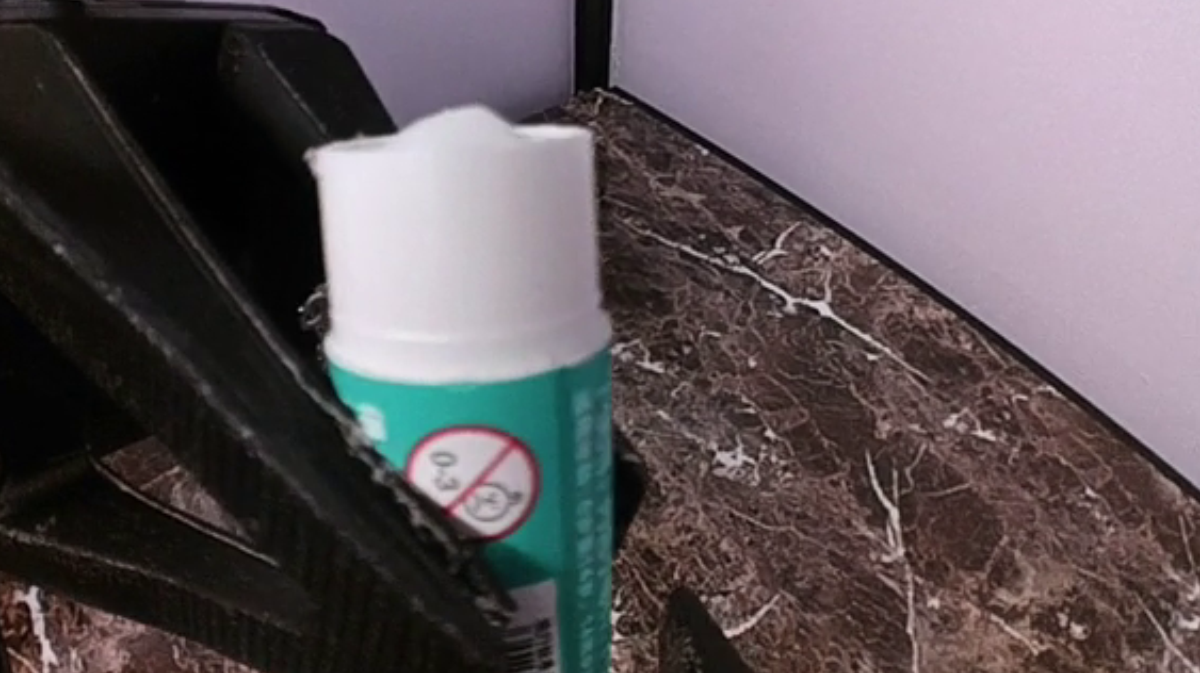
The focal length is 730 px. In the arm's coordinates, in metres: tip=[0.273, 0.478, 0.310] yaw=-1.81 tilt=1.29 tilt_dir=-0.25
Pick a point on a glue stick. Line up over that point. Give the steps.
Glue stick: at (467, 343)
Where the gripper would land: (543, 620)
Gap right in the picture ≈ -0.007 m
Gap up in the picture ≈ -0.003 m
Picture right, in the arm's axes = (cos(yaw), sin(yaw)) = (cos(-1.81), sin(-1.81)) = (-0.237, -0.972)
Picture up, in the arm's axes = (-sin(yaw), cos(yaw)) = (0.972, -0.237)
Move = gap right × picture right + gap up × picture up = -0.007 × (-0.237, -0.972) + (-0.003) × (0.972, -0.237) = (-0.001, 0.008) m
Goal = tip + move = (0.273, 0.478) + (-0.001, 0.008) = (0.272, 0.486) m
Length of the move = √((-0.001)² + 0.008²) = 0.008 m
Already lined up (within 0.02 m)? 0.008 < 0.02, so yes
